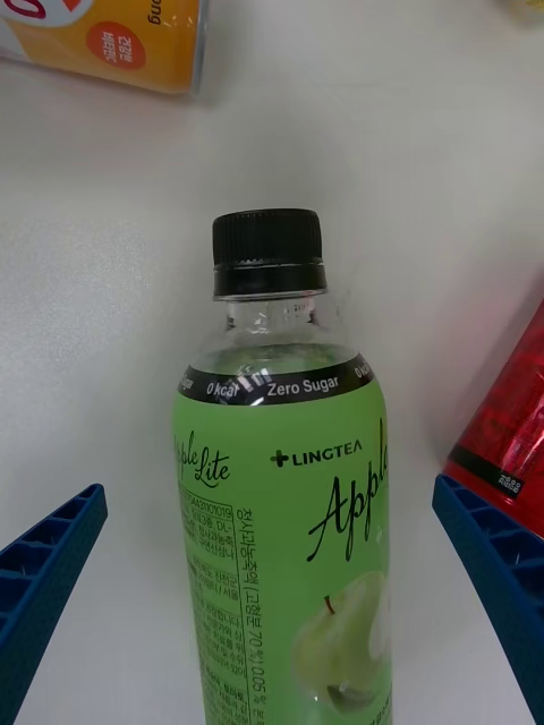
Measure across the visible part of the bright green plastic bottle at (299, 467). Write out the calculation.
Actual span ≈ 5.7 cm
Endpoints: (176, 470), (386, 465)
Span in the image = √((386 − 176)² + (470 − 465)²) = 210 px
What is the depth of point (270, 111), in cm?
15.0
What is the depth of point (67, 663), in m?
0.169
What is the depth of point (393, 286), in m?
0.171
